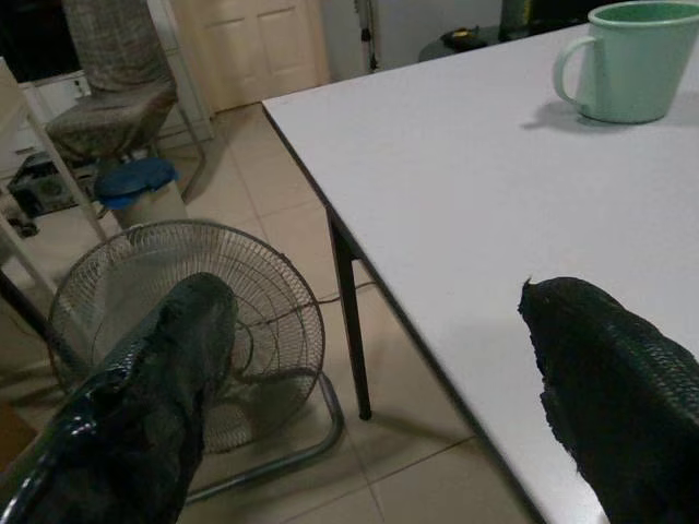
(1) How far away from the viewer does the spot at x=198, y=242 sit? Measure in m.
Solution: roughly 0.670 m
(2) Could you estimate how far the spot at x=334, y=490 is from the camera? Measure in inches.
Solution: roughly 32.5 in
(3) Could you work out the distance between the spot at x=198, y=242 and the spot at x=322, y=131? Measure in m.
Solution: roughly 0.322 m
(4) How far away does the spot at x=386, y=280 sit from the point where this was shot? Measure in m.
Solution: roughly 0.261 m
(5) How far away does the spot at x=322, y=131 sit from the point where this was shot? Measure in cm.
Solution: roughly 44.3 cm
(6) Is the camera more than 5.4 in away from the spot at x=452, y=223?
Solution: yes
